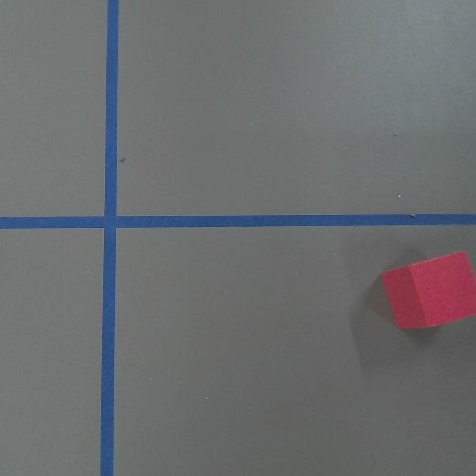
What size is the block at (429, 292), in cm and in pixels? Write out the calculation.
True span ≈ 6.8 cm
Edges: (391, 304), (475, 279)
Span in the image = √((475 - 391)² + (304 - 279)²) = 88 px
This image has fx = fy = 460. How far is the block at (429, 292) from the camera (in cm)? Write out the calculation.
Depth = focal length · true span / span in the image = 460 · 6.8 / 88 = 35.5 cm
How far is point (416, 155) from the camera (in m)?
0.425
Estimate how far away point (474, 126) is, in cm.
43.5
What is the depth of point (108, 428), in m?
0.365
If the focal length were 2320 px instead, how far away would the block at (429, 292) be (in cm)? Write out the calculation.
Depth = focal length · true span / span in the image = 2320 · 6.8 / 88 = 179.3 cm
